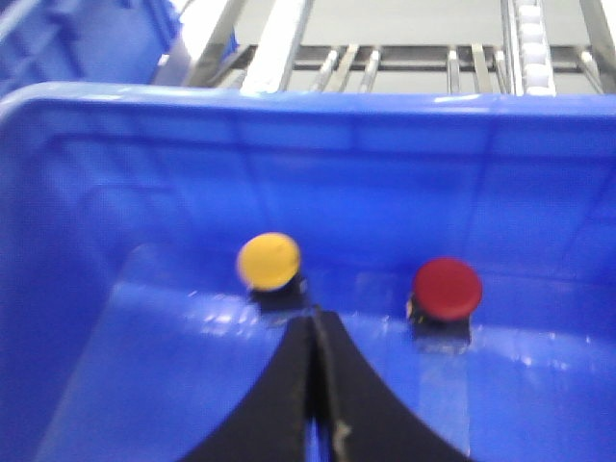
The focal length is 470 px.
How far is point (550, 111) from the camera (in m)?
0.219
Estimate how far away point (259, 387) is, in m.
0.082
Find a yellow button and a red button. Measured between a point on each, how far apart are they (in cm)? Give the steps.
Yellow button: pixel (268, 259), depth ≈ 28.4 cm
Red button: pixel (446, 284), depth ≈ 26.3 cm
Offset across the image ≈ 10.2 cm
Depth offset = 28.4 − 26.3 = 2.1 cm
Total distance = √(offset across the image² + depth offset²) = √(10.2² + 2.1²) = 10.4 cm
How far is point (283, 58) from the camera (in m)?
0.544
